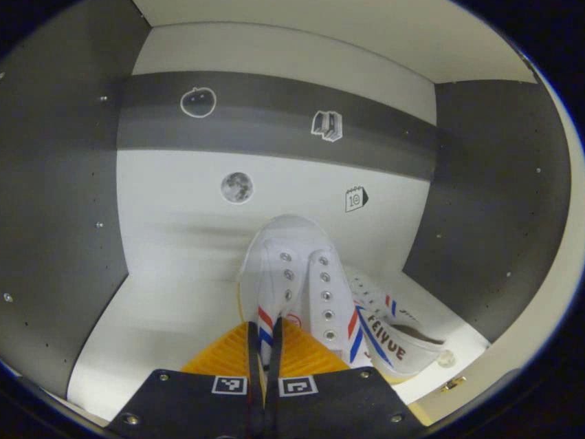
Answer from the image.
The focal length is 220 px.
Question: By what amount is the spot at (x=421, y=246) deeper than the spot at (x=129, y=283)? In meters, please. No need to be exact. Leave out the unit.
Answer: 0.14

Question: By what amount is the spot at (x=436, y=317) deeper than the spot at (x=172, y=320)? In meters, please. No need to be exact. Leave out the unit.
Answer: 0.05

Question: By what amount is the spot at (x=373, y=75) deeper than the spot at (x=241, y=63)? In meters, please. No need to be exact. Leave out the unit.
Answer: 0.05

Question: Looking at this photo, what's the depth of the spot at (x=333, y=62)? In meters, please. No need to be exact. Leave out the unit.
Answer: 0.25

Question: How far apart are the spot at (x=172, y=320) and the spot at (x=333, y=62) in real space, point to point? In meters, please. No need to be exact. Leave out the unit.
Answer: 0.47

